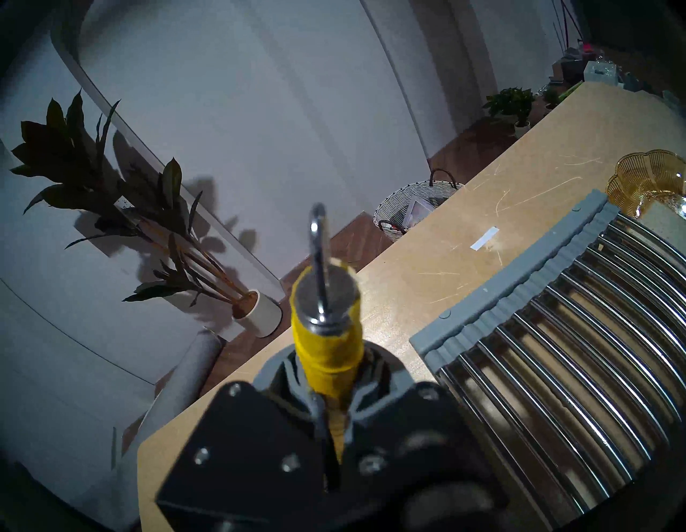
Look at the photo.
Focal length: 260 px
What's the distance from my viewpoint to pixel (518, 80)? [centimetres] about 166.8 cm
Depth of pixel (456, 337) from the viewer? [centimetres] about 18.4 cm
Is the distance from the camera to pixel (292, 146) greater than the distance to pixel (372, 289)? True or false? true
